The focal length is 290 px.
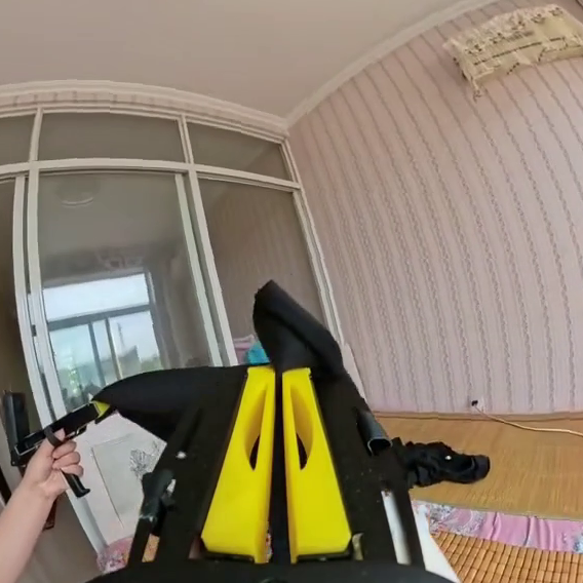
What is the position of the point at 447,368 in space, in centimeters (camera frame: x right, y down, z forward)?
(98.6, 43.6, 162.1)

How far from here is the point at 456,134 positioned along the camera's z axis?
1.505m

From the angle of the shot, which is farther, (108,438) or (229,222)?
(229,222)

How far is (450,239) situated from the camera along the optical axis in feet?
5.296

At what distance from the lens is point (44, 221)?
1129 millimetres

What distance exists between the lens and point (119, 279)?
134.7cm

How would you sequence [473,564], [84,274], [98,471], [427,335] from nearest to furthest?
[473,564] < [98,471] < [84,274] < [427,335]

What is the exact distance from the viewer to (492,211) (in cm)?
142.3

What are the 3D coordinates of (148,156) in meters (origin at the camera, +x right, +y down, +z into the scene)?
(-0.840, -0.869, 1.582)

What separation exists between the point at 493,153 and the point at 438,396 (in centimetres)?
152.1

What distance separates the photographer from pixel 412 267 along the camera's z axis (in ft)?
5.898

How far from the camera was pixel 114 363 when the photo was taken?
121.0 centimetres

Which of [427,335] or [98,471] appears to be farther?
[427,335]

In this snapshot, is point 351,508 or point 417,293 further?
point 417,293

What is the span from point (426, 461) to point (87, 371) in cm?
158.5

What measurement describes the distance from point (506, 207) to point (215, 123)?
1942 millimetres

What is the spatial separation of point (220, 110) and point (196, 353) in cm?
173.8

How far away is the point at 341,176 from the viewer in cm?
210.2

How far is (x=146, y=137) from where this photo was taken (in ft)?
5.255

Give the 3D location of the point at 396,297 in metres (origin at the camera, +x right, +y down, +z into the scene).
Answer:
(0.700, 0.016, 1.876)

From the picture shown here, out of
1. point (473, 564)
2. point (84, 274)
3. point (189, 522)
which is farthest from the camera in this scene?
point (84, 274)

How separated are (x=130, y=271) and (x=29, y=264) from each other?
52.6 cm

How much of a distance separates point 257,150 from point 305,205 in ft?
1.931
